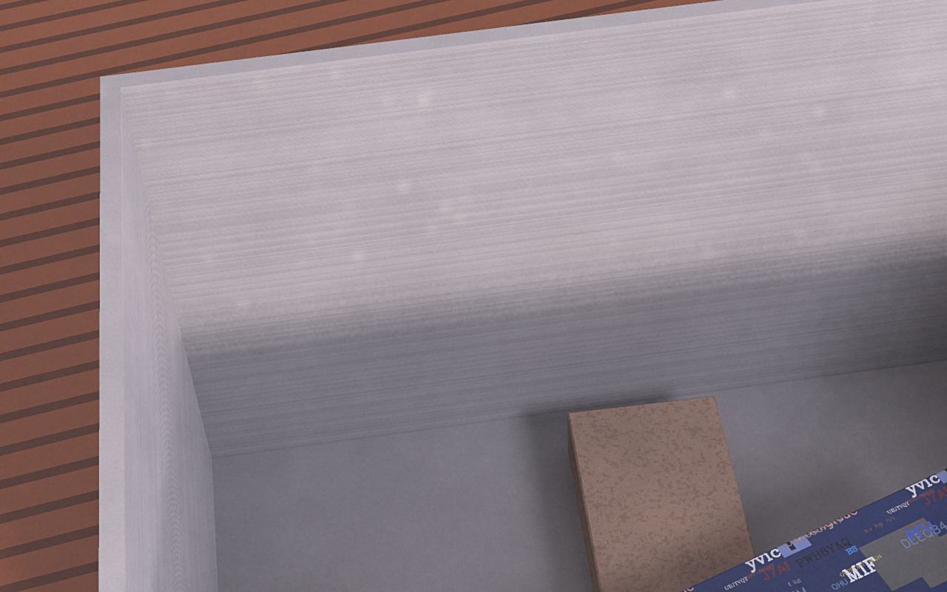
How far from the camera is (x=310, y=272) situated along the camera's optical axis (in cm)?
75.5

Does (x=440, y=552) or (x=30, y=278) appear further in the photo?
(x=30, y=278)

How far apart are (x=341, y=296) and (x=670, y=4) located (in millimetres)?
353

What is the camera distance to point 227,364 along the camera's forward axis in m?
0.79

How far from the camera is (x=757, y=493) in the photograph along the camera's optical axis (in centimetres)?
80.6

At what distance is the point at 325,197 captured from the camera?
2.381ft

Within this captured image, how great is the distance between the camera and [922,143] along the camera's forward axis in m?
0.75

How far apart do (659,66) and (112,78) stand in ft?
0.66

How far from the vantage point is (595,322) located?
80.0cm

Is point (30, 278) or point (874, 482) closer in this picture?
point (874, 482)

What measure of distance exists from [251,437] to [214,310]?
84 mm

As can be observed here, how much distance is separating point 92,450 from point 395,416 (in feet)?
0.45

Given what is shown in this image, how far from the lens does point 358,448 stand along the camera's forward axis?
0.83 metres

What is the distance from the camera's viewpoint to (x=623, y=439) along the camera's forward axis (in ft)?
2.60

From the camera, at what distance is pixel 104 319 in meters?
0.60

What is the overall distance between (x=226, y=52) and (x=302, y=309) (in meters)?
0.30

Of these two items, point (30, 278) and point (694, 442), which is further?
point (30, 278)

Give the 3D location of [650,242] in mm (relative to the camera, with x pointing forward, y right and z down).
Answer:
(768, 72, -22)

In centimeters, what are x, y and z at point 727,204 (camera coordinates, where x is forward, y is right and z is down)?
(75.8, 10.2, -3.7)

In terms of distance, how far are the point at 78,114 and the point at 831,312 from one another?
1.378ft

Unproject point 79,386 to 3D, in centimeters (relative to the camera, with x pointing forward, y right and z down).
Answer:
(86.9, -18.2, 4.2)
